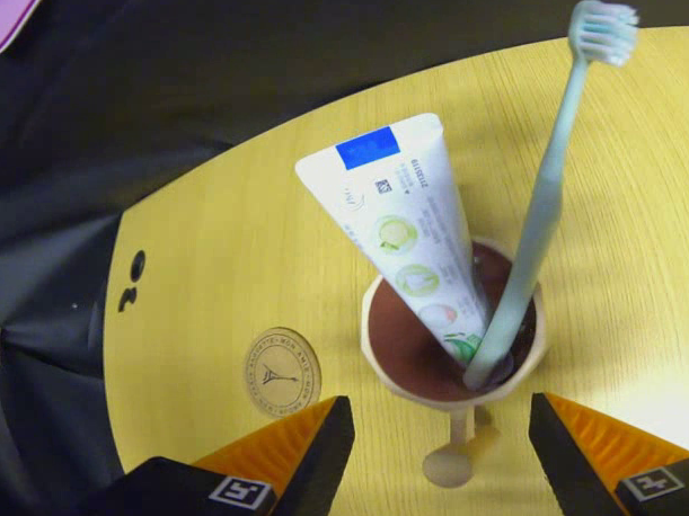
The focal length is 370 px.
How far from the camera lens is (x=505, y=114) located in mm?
256

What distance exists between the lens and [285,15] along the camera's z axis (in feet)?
0.700

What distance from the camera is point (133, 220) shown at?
586 mm

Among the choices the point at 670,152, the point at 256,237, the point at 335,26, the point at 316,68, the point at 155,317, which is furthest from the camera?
the point at 155,317

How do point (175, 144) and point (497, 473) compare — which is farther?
point (175, 144)

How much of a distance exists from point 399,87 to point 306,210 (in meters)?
0.171

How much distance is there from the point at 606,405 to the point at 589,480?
0.132 metres

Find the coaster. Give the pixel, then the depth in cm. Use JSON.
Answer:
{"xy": [283, 372], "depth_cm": 29.3}

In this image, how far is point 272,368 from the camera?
30.1 cm

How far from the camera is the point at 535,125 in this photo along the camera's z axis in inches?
9.38

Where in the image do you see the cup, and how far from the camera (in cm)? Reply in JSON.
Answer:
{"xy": [386, 376], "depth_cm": 14.5}

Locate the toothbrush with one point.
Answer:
[546,196]

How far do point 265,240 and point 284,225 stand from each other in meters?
0.028

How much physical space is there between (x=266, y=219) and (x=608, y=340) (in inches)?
12.87

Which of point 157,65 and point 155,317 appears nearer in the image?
point 157,65

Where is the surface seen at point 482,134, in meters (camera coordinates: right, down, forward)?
(0.108, -0.115, 0.263)

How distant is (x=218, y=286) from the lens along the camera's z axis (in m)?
0.378

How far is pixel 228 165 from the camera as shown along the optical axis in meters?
0.454

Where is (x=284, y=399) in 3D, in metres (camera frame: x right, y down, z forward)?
(-0.056, 0.134, 0.284)

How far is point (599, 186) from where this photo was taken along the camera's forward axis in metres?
0.197
